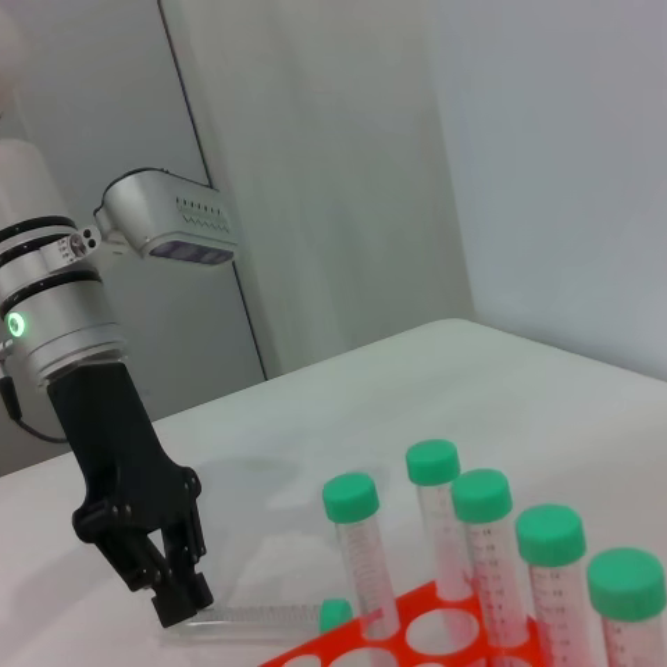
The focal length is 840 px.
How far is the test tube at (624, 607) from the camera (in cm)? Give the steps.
Physical size ≈ 1.9 cm
Edge pixels: (594, 607), (664, 607)
Size in pixels = 664 − 594 = 70 px
Depth = focal length × physical size ÷ size in pixels = 840 × 1.9 ÷ 70 = 22.8 cm
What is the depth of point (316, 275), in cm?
161.5
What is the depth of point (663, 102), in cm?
55.8
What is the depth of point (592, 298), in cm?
70.1
